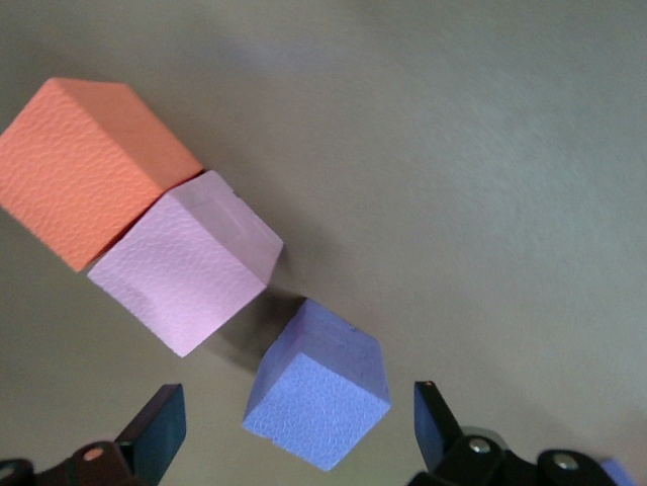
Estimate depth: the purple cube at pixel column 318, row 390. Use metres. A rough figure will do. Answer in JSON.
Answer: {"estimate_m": 0.20}
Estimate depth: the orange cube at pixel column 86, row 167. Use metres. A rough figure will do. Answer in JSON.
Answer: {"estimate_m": 0.16}
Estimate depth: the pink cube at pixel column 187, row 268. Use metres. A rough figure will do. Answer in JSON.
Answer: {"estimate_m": 0.17}
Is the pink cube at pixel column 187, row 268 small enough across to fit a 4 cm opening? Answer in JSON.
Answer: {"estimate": false}
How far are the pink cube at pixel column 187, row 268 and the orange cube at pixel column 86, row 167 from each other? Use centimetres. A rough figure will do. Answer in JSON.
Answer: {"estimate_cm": 6}
